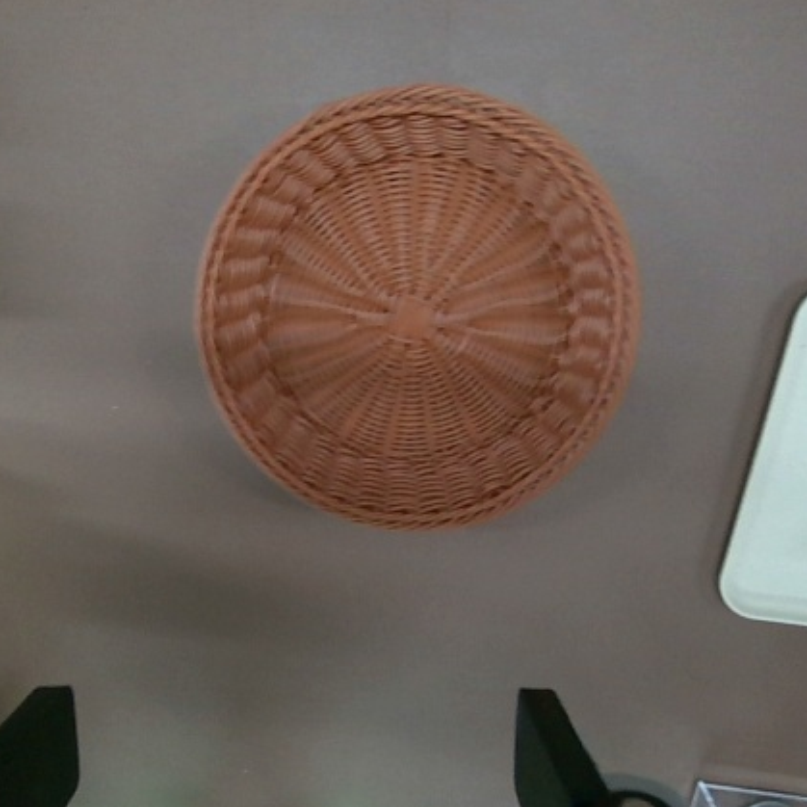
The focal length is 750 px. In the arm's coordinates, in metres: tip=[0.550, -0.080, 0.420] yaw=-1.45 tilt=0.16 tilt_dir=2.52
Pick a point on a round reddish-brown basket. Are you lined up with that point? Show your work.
Round reddish-brown basket: pixel (418, 287)
Going straight down, the gripper lands at: (397, 377)
Error right in the image ≈ 0.015 m
Error up in the image ≈ 0.066 m
Image right, in the arm's axes = (cos(yaw), sin(yaw)) = (cos(-1.45), sin(-1.45)) = (0.121, -0.993)
Image up, in the arm's axes = (-sin(yaw), cos(yaw)) = (0.993, 0.121)
Move = error right × image right + error up × image up = 0.015 × (0.121, -0.993) + 0.066 × (0.993, 0.121) = (0.067, -0.007) m
New position = tip + move = (0.550, -0.080) + (0.067, -0.007) = (0.617, -0.087) m
Length of the move = √(0.067² + (-0.007)²) = 0.067 m
Lined up (within 0.02 m)? 0.067 ≥ 0.02, so no
